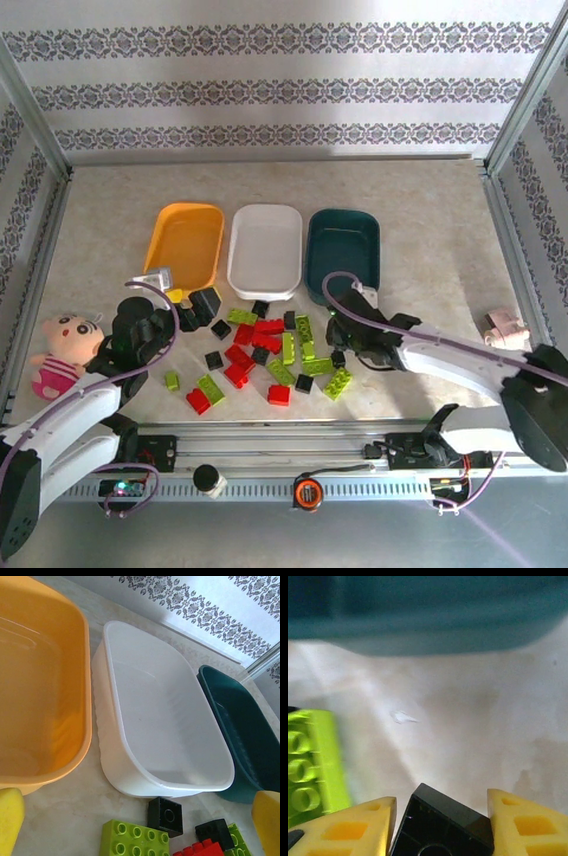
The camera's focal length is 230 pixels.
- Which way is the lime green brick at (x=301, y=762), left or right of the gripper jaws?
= left
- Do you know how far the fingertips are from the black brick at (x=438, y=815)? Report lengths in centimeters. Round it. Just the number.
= 2
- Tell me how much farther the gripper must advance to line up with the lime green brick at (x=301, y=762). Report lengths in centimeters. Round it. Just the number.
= 3
